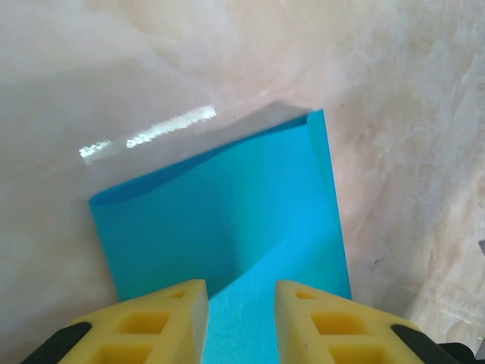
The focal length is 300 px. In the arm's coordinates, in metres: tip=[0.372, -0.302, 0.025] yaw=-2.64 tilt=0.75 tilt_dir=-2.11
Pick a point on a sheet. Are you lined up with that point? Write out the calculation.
Sheet: pixel (228, 205)
Where the gripper would land if lowered straight down: (225, 285)
Error right in the image: about 0.001 m
Error up in the image: about 0.027 m
Image right, in the arm's axes = (cos(yaw), sin(yaw)) = (cos(-2.64), sin(-2.64)) = (-0.877, -0.481)
Image up, in the arm's axes = (-sin(yaw), cos(yaw)) = (0.481, -0.877)
Move = error right * image right + error up * image up = 0.001 * (-0.877, -0.481) + 0.027 * (0.481, -0.877) = (0.012, -0.024) m
Target = tip + move = (0.372, -0.302) + (0.012, -0.024) = (0.384, -0.326) m
Distance to move = sqrt(0.012^2 + (-0.024)^2) = 0.027 m
Lined up (within 0.02 m)? 0.027 >= 0.02, so no
